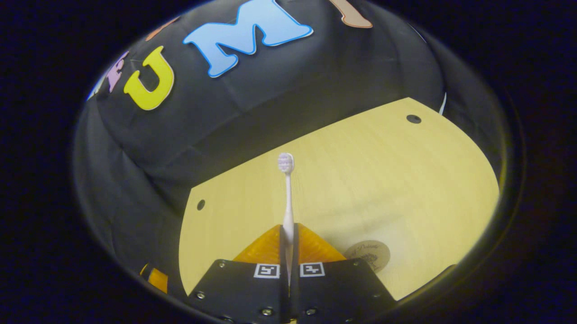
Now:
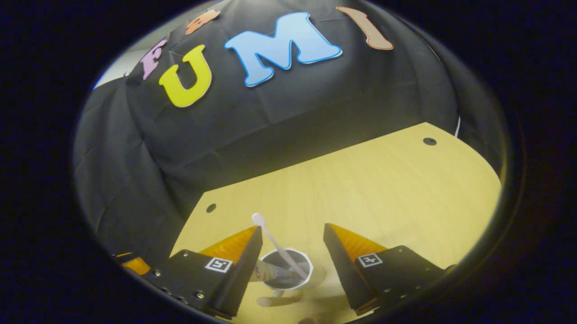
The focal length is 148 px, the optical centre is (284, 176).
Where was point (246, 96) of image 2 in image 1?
[212, 88]
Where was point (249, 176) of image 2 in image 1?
[230, 165]
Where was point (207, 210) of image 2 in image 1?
[198, 208]
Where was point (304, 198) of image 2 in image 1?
[287, 185]
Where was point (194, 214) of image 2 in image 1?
[187, 213]
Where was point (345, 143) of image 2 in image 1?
[323, 122]
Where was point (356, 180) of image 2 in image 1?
[337, 164]
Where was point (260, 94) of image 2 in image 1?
[227, 83]
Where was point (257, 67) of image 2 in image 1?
[219, 56]
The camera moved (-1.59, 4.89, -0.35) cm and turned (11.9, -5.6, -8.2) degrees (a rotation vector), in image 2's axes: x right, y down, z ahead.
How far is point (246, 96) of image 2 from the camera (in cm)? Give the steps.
Match in image 1: (212, 88)
Lens distortion: too large to triangulate
Depth ≈ 42.5 cm
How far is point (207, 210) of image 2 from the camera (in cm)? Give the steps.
Match in image 1: (198, 208)
Lens distortion: too large to triangulate
Depth ≈ 56.1 cm
